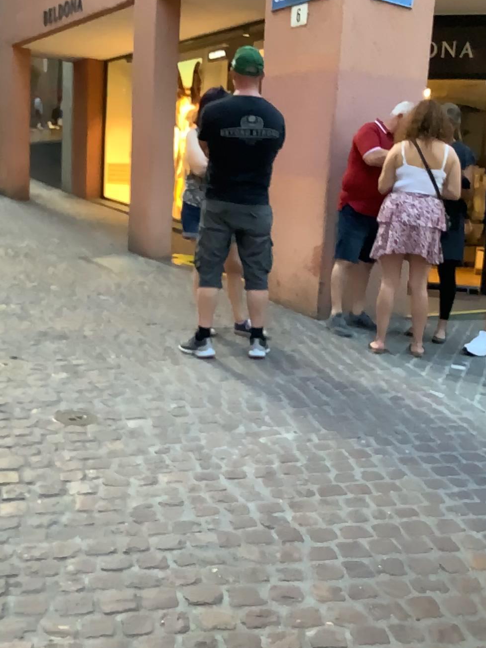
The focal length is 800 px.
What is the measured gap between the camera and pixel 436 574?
240 cm

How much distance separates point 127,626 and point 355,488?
118cm

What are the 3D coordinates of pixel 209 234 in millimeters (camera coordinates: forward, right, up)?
(4664, -196, 522)

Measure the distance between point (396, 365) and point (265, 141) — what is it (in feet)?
4.99

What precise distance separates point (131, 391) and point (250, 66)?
197 centimetres

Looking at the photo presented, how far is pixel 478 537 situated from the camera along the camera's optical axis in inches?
104

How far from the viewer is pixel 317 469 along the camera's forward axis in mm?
3164

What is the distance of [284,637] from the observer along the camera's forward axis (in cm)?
206

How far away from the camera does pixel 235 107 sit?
14.8 ft

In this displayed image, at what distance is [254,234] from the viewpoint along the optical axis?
470 cm

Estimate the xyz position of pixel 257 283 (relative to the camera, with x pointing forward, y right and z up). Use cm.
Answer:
(476, 9, 24)

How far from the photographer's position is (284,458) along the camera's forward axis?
327 centimetres

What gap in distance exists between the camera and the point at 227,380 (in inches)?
169

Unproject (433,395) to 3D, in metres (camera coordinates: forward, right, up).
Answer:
(4.21, 1.00, -0.37)

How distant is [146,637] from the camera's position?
2.03 metres

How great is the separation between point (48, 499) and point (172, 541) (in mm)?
507
